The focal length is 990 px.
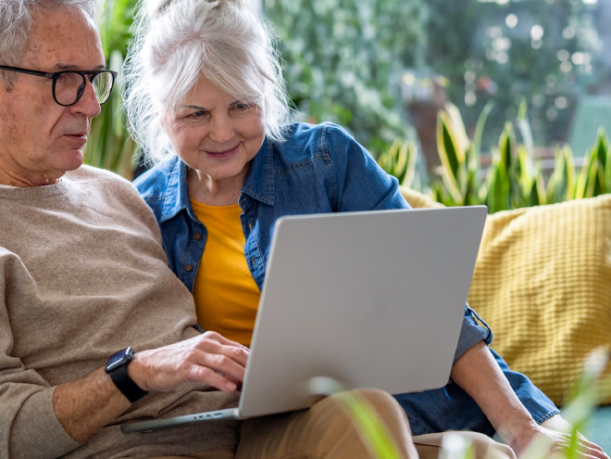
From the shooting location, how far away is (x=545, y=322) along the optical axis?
80.9 inches

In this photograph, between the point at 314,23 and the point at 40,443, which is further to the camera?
the point at 314,23

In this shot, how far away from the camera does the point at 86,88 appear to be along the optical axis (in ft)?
4.86

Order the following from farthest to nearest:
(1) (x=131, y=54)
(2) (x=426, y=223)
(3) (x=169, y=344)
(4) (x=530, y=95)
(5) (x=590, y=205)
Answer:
(4) (x=530, y=95) → (5) (x=590, y=205) → (1) (x=131, y=54) → (3) (x=169, y=344) → (2) (x=426, y=223)

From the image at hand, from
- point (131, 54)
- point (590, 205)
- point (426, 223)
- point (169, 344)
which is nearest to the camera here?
point (426, 223)

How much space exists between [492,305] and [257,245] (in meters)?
0.71

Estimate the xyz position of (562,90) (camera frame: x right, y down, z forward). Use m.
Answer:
(0.91, -0.49, 3.46)

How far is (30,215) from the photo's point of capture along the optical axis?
1458mm

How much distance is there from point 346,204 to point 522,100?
2074mm

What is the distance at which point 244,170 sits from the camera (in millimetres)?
1690

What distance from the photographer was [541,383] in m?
2.02

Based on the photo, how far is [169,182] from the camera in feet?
5.68

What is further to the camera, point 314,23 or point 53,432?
point 314,23

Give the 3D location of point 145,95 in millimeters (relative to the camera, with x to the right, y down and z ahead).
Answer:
(-271, -227, 1715)

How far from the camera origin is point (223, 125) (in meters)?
1.57

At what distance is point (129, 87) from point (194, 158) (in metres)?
0.32

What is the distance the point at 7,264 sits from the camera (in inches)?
53.1

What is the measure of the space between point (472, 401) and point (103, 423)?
62 cm

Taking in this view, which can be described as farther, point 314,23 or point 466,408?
point 314,23

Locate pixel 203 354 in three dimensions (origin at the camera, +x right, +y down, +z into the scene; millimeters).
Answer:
(-126, 155, 1246)

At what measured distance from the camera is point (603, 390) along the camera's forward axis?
1985 mm

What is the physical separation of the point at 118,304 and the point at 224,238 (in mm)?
273

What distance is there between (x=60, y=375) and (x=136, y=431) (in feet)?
0.43
